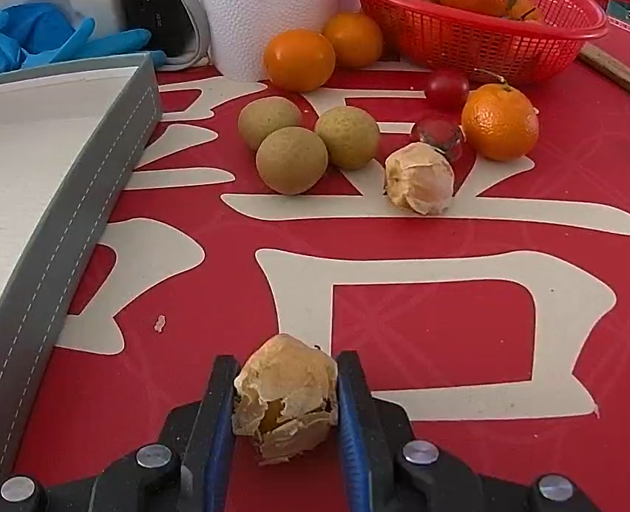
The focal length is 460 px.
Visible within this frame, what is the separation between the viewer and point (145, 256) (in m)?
0.158

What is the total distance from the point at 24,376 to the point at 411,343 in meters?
0.119

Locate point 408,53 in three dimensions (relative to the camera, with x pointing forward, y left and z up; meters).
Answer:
(0.234, -0.054, 0.113)

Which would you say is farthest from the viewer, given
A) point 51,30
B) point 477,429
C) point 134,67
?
point 51,30

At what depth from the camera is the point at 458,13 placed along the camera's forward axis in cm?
18.0

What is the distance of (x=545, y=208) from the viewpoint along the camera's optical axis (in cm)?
17.1

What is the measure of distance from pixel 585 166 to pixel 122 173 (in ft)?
0.694

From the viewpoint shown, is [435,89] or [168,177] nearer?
[168,177]

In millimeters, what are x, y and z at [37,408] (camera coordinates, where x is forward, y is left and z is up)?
(119, 87, -49)

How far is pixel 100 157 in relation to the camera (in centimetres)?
15.4

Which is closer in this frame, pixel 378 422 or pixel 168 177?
pixel 378 422

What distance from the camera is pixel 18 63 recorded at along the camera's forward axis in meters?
0.213

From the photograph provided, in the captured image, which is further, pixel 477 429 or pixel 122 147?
pixel 122 147

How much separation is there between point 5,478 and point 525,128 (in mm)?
229

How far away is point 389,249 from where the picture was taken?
6.23 inches

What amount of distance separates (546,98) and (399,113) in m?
0.096

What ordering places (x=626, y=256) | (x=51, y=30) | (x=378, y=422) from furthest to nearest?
(x=51, y=30) → (x=626, y=256) → (x=378, y=422)

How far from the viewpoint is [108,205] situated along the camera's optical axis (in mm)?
165

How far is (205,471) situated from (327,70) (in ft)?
0.637

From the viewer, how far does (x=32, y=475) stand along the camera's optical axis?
0.345 ft

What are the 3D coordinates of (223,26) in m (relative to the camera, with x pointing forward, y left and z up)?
(0.214, 0.046, 0.121)

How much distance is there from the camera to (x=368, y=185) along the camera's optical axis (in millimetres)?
179

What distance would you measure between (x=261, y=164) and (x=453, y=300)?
8.3 centimetres
